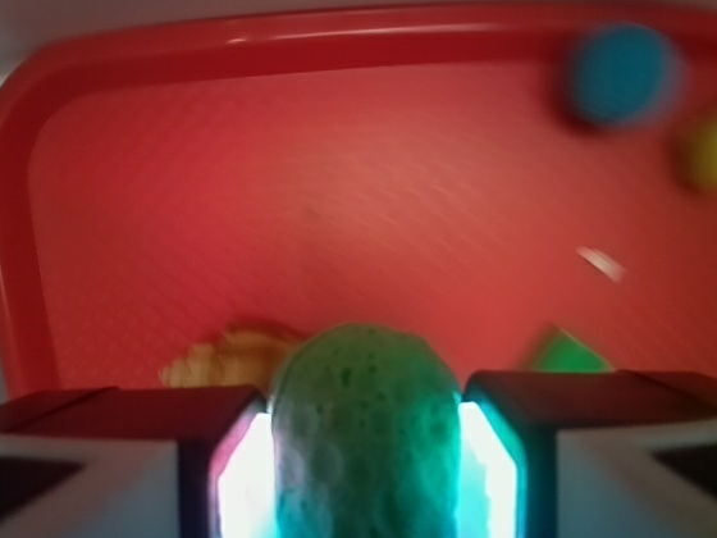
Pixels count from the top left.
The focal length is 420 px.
Input: How far away does the point at column 287, row 146 sit from the point where this was shot (centimetres)? Number only.
Output: 19.9
Input: Give me the depth of the point at column 644, row 59. (in centimetres) Number only.
Output: 17.6
Input: Distance of the point at column 173, row 305 relative to the point at column 287, row 146 (centimetres)? Number only.
Output: 9.6
Input: Quick one: depth of the point at column 240, row 270 (centimetres)? Number only.
Output: 20.6
